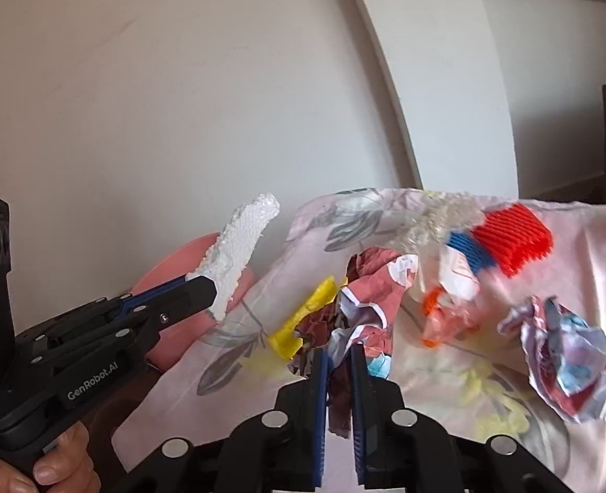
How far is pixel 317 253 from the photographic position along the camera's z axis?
1.314ft

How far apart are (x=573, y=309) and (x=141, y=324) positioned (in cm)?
29.3

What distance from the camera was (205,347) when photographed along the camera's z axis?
32.0 centimetres

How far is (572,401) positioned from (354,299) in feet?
0.514

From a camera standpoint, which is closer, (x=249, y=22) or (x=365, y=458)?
(x=365, y=458)

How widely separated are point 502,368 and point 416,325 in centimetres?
8.3

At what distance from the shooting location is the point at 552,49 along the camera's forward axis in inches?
26.97

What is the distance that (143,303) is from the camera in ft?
0.498

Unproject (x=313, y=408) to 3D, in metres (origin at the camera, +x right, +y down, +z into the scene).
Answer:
(0.002, 0.045, 0.083)

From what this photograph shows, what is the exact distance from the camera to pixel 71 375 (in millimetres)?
89

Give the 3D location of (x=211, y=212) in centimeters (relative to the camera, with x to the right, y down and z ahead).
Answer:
(-26.5, -10.1, 91.3)

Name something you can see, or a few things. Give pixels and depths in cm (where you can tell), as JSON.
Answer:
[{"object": "crumpled dark red paper", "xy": [367, 294], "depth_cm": 13.2}, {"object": "yellow bag", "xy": [301, 315]}, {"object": "red foam net", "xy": [512, 237]}]

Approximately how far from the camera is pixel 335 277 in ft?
1.142

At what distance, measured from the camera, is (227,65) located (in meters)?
0.703

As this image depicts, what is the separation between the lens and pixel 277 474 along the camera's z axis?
64 millimetres

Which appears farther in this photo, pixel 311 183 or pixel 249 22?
pixel 311 183

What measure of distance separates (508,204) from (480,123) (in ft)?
1.531

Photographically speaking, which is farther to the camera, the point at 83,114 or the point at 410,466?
the point at 83,114
